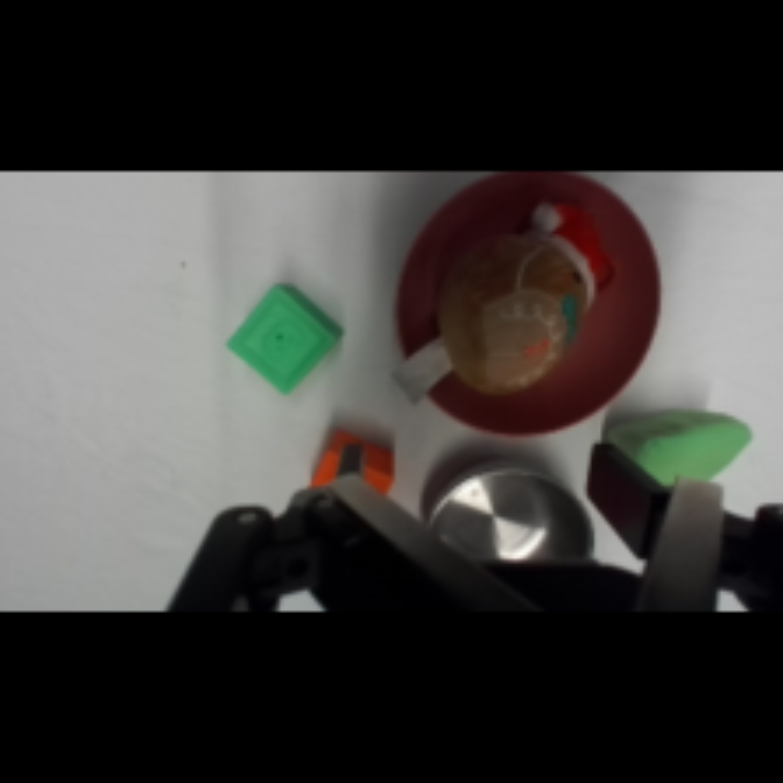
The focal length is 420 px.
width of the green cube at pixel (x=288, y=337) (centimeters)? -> 5.5 centimeters
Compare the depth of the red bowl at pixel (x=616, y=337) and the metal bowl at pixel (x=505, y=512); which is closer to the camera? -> The red bowl
